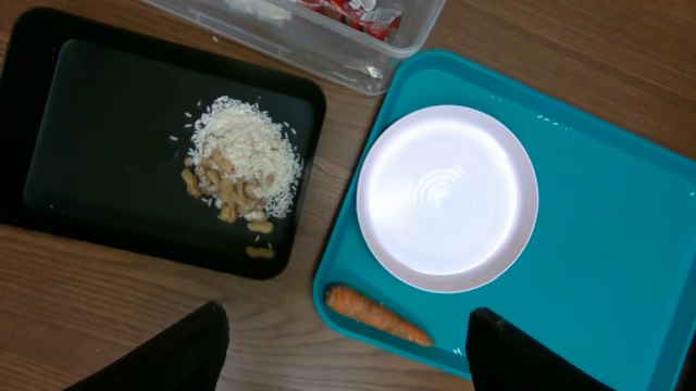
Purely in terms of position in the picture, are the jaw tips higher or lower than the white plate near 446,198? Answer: In the picture, the jaw tips appear lower than the white plate near 446,198.
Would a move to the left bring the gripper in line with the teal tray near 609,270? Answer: no
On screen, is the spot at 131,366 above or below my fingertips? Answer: In the photo, the spot at 131,366 is below the fingertips.
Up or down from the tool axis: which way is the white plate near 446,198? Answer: Go down.
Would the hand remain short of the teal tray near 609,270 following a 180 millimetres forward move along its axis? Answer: yes
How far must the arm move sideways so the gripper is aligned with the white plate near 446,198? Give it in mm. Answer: Roughly 101 millimetres to the right.
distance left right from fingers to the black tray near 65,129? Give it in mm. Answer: I'd say 271 millimetres to the left.
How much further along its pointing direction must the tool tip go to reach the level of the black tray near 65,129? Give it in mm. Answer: Estimated 257 millimetres.
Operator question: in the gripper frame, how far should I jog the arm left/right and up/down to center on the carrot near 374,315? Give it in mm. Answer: Go 25 millimetres to the right and 183 millimetres down.
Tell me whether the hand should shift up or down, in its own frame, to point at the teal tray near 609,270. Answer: You'd move down.
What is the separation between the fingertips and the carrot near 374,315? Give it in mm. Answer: It measures 262 millimetres.
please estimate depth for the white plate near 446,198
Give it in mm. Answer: I'd say 369 millimetres.
